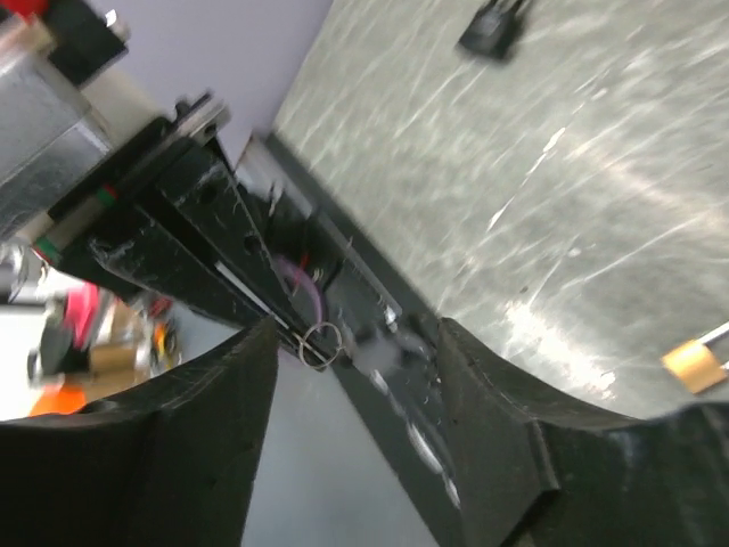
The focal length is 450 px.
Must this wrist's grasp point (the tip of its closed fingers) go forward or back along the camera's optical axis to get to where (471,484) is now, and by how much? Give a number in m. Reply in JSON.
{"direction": "back", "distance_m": 0.053}

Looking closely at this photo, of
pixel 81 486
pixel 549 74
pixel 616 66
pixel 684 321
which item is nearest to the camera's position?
pixel 81 486

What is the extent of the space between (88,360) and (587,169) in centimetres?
194.4

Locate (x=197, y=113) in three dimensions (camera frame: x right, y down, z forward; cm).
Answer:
(-6.2, -5.6, 15.8)

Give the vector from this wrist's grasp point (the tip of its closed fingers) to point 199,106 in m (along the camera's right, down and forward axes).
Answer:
(-0.057, -0.077, 0.010)

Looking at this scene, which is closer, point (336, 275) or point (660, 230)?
point (660, 230)

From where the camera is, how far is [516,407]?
0.08 metres

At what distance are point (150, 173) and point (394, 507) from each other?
1.433ft

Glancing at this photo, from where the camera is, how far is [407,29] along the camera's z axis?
0.59 meters

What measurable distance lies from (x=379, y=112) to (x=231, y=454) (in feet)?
1.84

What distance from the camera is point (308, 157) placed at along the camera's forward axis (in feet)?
2.32

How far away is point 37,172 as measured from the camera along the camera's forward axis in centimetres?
9.5

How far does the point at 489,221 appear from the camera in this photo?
450 mm

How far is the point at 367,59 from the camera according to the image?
640 millimetres

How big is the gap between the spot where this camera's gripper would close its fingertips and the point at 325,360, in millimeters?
77

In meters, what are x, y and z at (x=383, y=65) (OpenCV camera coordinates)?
(0.014, -0.282, 0.612)

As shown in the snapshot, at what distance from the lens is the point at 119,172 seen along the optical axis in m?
0.15

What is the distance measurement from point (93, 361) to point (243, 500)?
2.11m

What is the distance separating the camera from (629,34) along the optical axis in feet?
1.26

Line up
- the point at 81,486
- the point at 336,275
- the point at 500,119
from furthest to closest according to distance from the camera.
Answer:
1. the point at 336,275
2. the point at 500,119
3. the point at 81,486

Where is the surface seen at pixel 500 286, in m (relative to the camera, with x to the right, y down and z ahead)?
(0.123, 0.015, 0.430)

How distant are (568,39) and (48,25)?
17.71 inches

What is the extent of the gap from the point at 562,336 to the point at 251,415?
328mm

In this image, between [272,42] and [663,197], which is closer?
[663,197]

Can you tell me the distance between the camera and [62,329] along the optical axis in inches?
65.69

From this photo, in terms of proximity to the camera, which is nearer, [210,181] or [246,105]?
[210,181]

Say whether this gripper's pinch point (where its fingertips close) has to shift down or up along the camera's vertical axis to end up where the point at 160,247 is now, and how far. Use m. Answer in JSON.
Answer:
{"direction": "up", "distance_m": 0.026}
